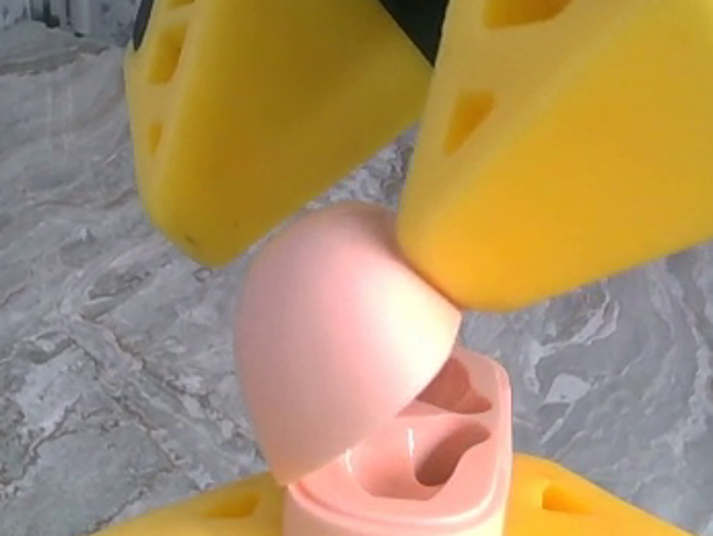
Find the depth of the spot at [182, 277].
about 50.7 cm
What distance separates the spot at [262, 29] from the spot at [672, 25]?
about 7.5 cm
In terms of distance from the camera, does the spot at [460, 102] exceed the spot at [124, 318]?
no
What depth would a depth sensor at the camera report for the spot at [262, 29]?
about 12.2 cm
